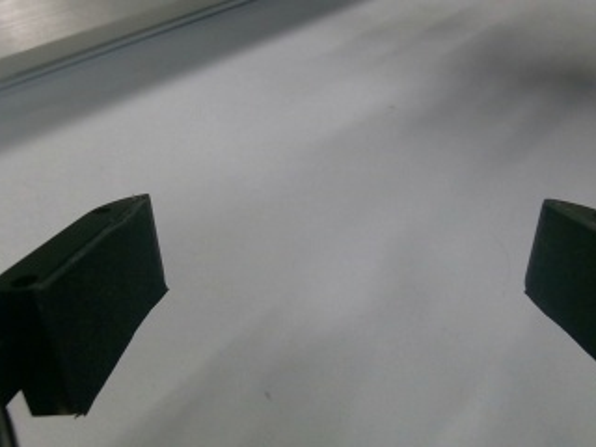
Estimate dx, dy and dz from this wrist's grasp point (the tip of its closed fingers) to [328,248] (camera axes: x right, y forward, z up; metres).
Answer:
(-0.003, 0.044, -0.008)

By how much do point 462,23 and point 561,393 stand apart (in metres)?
0.239

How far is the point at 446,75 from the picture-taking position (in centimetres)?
22.9

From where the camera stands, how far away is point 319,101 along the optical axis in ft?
0.689

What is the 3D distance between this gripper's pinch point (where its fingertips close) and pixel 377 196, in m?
0.065

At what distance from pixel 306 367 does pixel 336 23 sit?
0.219 metres

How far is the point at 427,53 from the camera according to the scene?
24.3cm

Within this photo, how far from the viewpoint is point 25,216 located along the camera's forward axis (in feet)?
0.525

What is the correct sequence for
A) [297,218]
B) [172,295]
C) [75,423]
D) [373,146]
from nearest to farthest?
[75,423]
[172,295]
[297,218]
[373,146]

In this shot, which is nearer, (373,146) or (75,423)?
(75,423)

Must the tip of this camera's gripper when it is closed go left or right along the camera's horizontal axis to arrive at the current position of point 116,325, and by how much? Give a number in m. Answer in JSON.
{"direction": "left", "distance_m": 0.049}

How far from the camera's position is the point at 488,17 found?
27.3 cm

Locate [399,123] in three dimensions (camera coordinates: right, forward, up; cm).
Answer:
(5.1, 20.1, 5.0)

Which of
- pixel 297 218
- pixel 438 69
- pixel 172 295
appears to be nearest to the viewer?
pixel 172 295

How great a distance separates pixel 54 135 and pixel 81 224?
0.134 m

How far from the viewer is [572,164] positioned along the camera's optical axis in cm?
18.8

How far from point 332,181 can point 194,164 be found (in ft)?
0.200

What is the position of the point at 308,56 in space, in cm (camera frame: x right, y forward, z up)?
(0.6, 23.5, 9.7)

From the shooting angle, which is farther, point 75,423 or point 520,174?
point 520,174

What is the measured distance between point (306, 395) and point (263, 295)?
37 millimetres

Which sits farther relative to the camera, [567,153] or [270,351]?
[567,153]

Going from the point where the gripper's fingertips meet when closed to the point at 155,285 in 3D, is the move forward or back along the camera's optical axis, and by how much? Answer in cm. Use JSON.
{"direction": "back", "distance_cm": 1.8}

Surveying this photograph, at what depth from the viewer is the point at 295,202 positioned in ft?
0.554

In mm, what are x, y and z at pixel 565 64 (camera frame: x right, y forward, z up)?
(167, 242, 99)

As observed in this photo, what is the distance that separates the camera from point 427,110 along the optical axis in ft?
0.684

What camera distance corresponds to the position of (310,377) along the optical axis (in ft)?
0.413

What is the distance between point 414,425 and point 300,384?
0.117 ft
